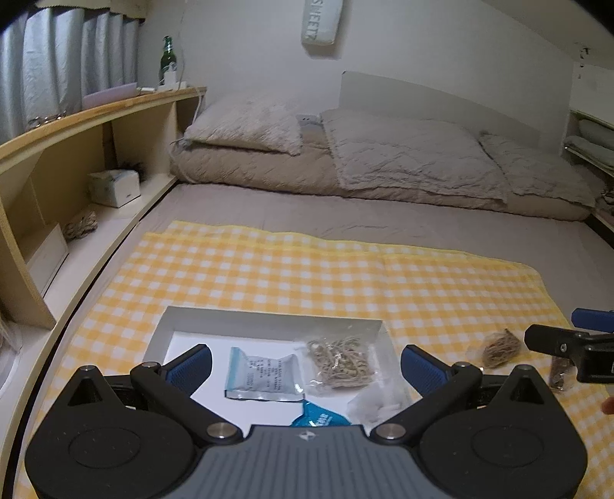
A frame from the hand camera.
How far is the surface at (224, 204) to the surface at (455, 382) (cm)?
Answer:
75.5
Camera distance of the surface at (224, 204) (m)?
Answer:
0.741
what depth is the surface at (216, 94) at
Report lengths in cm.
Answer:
97.0
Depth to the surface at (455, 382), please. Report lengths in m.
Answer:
0.079
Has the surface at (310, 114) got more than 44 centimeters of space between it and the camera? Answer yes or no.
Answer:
yes
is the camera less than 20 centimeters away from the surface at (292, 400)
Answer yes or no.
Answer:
no
